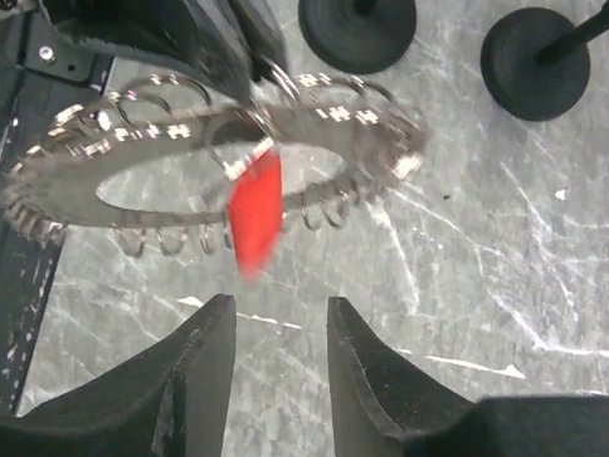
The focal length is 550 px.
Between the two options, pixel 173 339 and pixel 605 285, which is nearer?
pixel 173 339

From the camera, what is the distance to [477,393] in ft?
1.652

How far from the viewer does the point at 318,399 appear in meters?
0.477

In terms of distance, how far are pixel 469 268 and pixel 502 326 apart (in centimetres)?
6.3

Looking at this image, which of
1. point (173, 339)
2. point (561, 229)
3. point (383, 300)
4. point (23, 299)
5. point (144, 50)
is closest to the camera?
point (173, 339)

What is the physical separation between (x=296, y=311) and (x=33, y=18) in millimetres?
329

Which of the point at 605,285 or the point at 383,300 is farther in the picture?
the point at 605,285

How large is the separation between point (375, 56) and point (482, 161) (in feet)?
0.467

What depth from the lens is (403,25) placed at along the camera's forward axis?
0.503 meters

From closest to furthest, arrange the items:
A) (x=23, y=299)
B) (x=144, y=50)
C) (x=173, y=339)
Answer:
(x=173, y=339)
(x=144, y=50)
(x=23, y=299)

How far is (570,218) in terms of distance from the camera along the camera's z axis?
1.753 ft

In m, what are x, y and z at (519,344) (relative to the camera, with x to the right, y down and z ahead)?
(0.203, 0.110, 0.514)

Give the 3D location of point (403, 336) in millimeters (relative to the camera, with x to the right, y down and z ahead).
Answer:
(90, 98, 495)

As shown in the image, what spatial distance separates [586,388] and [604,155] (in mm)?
230

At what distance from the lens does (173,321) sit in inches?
18.14

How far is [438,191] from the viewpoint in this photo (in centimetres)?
51.2

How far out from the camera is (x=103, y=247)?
457 millimetres

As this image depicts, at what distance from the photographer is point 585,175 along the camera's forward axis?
54.1 centimetres

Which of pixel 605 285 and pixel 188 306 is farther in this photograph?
pixel 605 285

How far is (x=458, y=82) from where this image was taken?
52.5 cm

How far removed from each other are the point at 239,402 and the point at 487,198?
0.969 ft

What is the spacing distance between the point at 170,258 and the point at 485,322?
11.56 inches

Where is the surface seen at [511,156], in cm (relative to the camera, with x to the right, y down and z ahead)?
(19.9, -6.9, 52.8)
